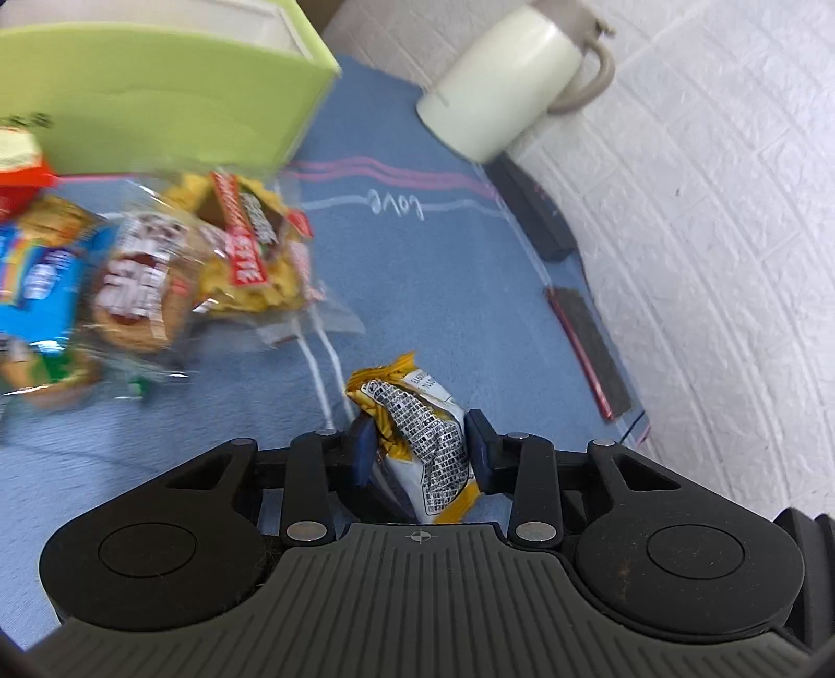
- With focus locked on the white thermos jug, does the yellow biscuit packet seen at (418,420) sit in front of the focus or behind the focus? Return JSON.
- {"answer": "in front of the focus"}
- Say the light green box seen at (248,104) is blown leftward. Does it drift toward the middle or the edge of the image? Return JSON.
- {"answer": "the edge"}
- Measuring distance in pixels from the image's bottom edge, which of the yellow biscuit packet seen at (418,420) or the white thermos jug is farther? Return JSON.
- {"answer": "the white thermos jug"}
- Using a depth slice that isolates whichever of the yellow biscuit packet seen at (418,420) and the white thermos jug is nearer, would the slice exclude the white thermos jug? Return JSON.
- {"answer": "yes"}
